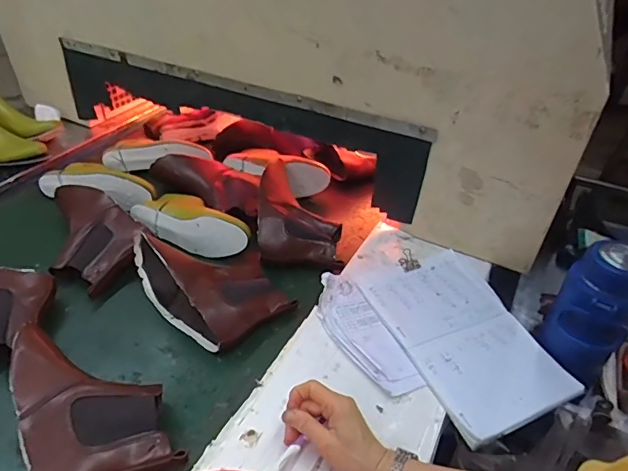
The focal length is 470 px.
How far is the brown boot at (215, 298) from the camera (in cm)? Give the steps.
Opposite edges: (142, 229), (230, 348)
Real size: about 24.9 cm
Size in the image = sqrt((230 - 142)^2 + (348 - 229)^2) = 148 px
Distance from the camera = focal length * real size / size in the image = 470 * 24.9 / 148 = 79.1 cm
